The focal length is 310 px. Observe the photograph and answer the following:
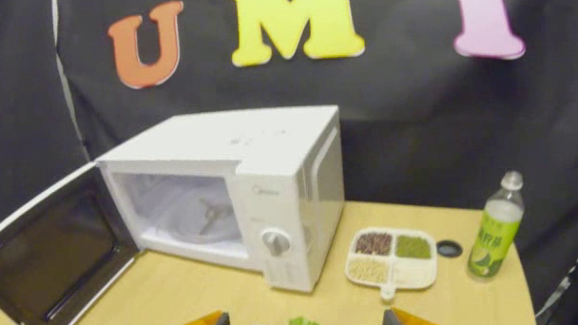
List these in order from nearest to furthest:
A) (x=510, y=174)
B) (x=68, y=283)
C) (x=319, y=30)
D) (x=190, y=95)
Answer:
(x=510, y=174)
(x=68, y=283)
(x=319, y=30)
(x=190, y=95)

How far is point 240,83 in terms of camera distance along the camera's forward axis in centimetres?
80.7

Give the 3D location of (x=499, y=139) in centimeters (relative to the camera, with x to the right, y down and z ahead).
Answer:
(50.2, -8.0, 60.6)

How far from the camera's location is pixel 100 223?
542mm

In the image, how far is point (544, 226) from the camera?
607 mm

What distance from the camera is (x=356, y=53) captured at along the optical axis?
67.7 centimetres

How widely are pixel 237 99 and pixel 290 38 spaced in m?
0.243

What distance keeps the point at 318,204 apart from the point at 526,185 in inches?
22.63

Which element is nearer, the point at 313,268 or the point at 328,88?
the point at 313,268

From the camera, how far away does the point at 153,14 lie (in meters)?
0.749

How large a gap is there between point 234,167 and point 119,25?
0.765 m

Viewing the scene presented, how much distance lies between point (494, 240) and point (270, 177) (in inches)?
13.63

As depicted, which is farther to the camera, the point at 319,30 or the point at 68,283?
the point at 319,30

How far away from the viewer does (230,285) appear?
19.88 inches

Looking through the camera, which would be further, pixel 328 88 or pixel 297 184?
pixel 328 88

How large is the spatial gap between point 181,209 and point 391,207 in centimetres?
51.5

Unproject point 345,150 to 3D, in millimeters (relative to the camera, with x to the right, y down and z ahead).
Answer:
(146, -36, 780)

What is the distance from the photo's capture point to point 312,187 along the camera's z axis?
43.6 centimetres

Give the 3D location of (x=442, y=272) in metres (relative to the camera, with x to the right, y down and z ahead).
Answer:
(0.273, 0.213, 0.457)

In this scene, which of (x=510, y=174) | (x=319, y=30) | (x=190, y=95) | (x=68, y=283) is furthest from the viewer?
(x=190, y=95)

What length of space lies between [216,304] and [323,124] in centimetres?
40.7

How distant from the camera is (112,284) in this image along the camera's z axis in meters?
0.524

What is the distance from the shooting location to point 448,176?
69.4cm
